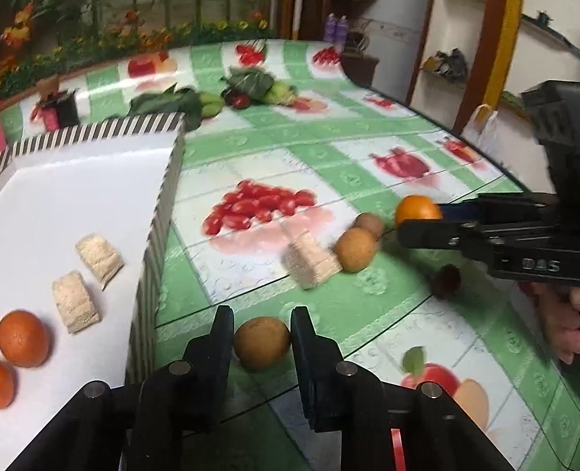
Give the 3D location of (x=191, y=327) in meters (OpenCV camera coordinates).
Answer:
(-0.051, 0.048, 0.137)

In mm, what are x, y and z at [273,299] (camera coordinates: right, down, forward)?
(-9, 36, 158)

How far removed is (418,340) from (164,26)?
135.2 centimetres

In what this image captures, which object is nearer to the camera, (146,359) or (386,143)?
(146,359)

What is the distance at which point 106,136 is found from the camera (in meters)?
0.232

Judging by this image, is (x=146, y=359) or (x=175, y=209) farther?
(x=175, y=209)

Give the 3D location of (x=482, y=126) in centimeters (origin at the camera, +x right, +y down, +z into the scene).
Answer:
(78.9, -44.2, 89.7)

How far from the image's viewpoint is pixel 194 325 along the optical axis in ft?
0.453

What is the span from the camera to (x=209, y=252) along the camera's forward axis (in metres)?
0.175

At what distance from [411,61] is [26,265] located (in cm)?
178.9

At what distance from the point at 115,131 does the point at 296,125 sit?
0.217 metres

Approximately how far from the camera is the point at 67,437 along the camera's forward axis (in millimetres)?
38

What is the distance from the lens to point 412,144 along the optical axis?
1.211 ft

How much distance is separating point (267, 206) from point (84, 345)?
158mm

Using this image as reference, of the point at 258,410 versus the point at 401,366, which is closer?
the point at 258,410

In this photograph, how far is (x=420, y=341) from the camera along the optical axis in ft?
0.487

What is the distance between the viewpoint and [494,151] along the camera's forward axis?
0.890 metres

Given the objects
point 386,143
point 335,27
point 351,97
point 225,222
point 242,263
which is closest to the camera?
point 242,263

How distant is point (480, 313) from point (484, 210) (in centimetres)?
7.4

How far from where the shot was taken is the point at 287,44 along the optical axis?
502 mm

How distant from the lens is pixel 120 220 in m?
0.181

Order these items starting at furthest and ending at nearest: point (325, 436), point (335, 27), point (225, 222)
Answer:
point (335, 27)
point (225, 222)
point (325, 436)

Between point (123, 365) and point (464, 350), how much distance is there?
7.75 inches
